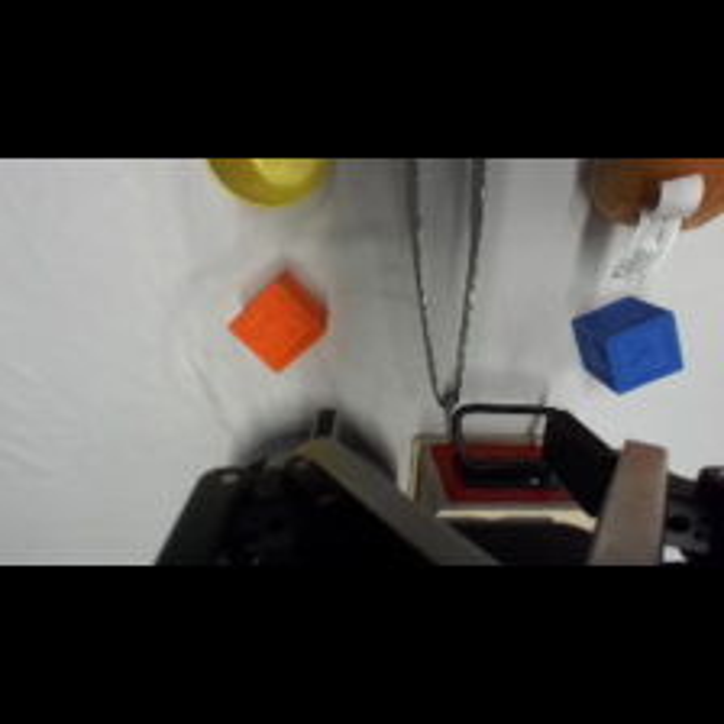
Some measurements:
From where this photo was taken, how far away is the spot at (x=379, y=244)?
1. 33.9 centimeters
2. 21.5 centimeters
1

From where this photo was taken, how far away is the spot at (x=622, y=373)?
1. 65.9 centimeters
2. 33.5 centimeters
2

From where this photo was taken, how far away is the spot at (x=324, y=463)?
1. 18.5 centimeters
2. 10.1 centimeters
2

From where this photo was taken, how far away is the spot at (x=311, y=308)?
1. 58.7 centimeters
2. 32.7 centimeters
2

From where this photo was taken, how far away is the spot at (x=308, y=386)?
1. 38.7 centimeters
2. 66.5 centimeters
1

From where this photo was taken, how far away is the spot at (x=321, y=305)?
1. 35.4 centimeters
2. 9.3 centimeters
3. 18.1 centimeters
1

